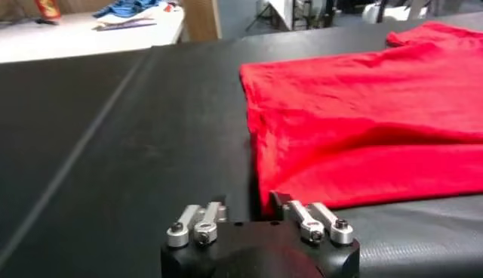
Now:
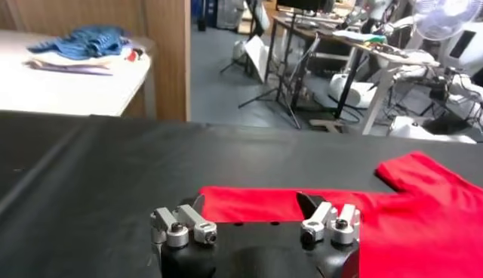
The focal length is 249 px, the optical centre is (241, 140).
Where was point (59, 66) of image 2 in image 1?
[118, 24]
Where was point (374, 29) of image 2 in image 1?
out of view
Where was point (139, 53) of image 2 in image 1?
[174, 5]
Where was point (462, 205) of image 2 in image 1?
[465, 47]
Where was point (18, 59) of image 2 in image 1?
[88, 26]
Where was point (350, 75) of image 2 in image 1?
out of view
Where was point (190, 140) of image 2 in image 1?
[228, 48]
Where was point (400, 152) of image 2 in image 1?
[413, 29]
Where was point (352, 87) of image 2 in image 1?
[388, 13]
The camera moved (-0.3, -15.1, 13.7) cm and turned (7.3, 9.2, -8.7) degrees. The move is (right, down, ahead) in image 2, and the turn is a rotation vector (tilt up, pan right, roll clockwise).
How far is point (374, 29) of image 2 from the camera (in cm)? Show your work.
Same point in image 1: out of view, so can't triangulate
Depth ≈ 242.5 cm
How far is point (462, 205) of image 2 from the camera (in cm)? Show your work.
Same point in image 1: (465, 47)
Lens distortion: small
Without the rotation = (465, 47) rotated by (-7.3, -9.2, 8.7) degrees = (404, 117)
Parallax in y = 117 - 205 = -88 px
Pixels from centre = 117 - 140 = -23 px
Depth = (focal length × move down - pixels from centre × move ahead) / parallax = (249 × (-15.1) - (-23) × 13.7) / (-88) = (-3759.9 - (-315.1)) / (-88) = -3444.8 / (-88) = 39.1 cm
